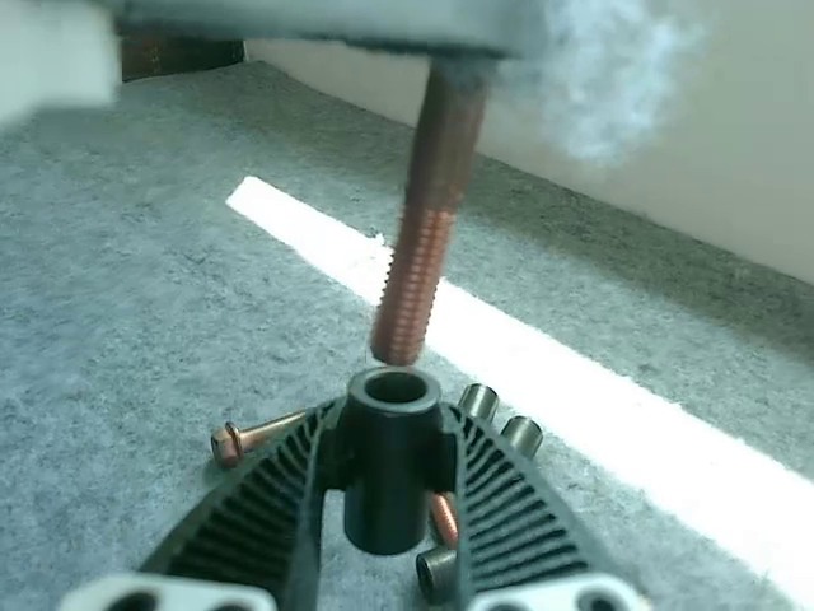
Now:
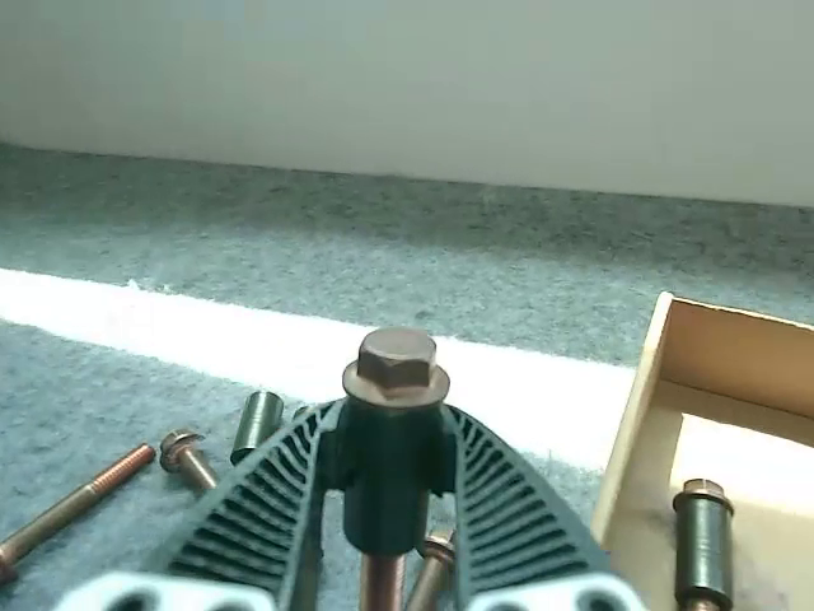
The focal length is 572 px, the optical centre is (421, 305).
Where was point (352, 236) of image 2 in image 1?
[586, 261]
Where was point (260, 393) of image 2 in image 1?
[480, 386]
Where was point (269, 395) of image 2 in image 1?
[488, 390]
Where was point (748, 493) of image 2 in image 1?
out of view
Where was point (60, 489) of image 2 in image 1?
[289, 402]
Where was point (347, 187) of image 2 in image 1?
[588, 211]
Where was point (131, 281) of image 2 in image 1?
[377, 236]
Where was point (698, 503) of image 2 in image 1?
out of view
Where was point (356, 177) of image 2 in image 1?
[599, 203]
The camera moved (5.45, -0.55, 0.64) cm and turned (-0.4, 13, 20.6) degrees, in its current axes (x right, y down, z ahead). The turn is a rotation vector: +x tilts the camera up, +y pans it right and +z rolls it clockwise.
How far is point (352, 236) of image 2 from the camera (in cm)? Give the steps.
In image 1: (586, 261)
Lens distortion: small
Without the rotation = (586, 261) rotated by (0.4, -13, -20.6) degrees = (429, 228)
Parallax in x = 429 - 352 = 77 px
Pixels from centre = 429 - 421 = 8 px
Depth = (focal length * move right - pixels from centre * move ahead) / parallax = (572 * 5.45 - 8 * 0.64) / 77 = (3117.4 - 5.12) / 77 = 3112.28 / 77 = 40.4 cm
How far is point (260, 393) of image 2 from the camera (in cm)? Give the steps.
In image 1: (480, 386)
Lens distortion: small
Without the rotation = (480, 386) rotated by (0.4, -13, -20.6) degrees = (376, 379)
Parallax in x = 376 - 260 = 116 px
Pixels from centre = 376 - 421 = -45 px
Depth = (focal length * move right - pixels from centre * move ahead) / parallax = (572 * 5.45 - (-45) * 0.64) / 116 = (3117.4 - (-28.8)) / 116 = 3146.2 / 116 = 27.1 cm
